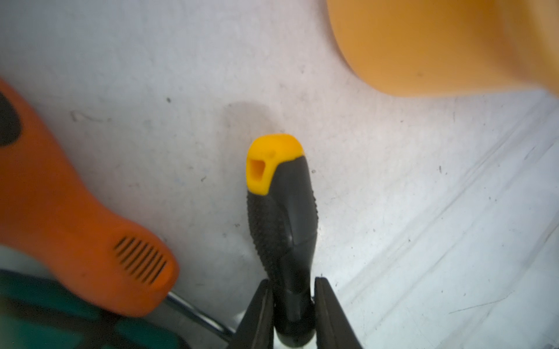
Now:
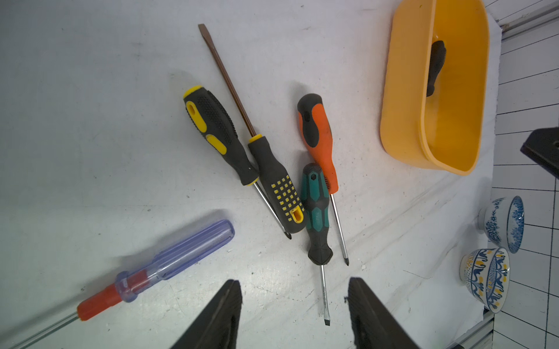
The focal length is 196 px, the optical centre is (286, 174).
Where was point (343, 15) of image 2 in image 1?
out of view
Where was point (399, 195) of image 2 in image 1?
[429, 179]
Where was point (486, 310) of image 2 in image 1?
out of view
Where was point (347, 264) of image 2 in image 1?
out of view
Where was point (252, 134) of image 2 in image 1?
out of view
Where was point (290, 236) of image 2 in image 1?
out of view
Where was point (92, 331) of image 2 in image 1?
out of view
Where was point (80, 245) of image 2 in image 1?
out of view
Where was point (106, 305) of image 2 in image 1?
out of view
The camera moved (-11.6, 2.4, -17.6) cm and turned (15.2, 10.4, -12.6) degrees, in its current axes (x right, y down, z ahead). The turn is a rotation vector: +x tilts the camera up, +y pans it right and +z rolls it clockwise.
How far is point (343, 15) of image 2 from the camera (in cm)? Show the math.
In image 1: out of view, so can't triangulate
Depth ≈ 24.0 cm
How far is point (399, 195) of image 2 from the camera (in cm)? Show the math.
In image 1: (429, 179)
Lens distortion: small
Without the rotation = (429, 179) rotated by (-15.2, -10.4, 12.6) degrees = (377, 256)
Parallax in y = 256 − 195 = 61 px
Pixels from centre = 256 − 174 = 82 px
Depth = (focal length × move down − pixels from centre × move ahead) / parallax = (196 × 2.4 − 82 × (-17.6)) / 61 = (470.4 − (-1443.2)) / 61 = 1913.6 / 61 = 31.4 cm
